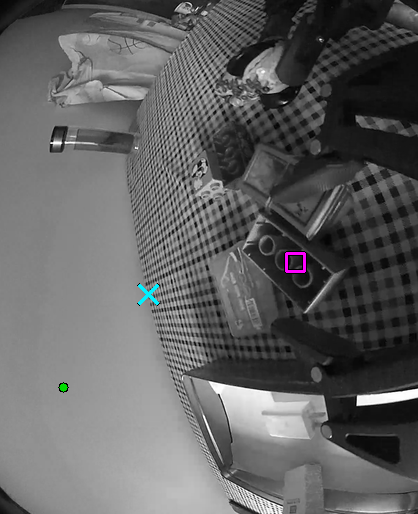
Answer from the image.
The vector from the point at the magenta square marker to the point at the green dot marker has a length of forty-one centimetres.
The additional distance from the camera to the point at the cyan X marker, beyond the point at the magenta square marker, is twenty-nine centimetres.
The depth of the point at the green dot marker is twenty-five centimetres.
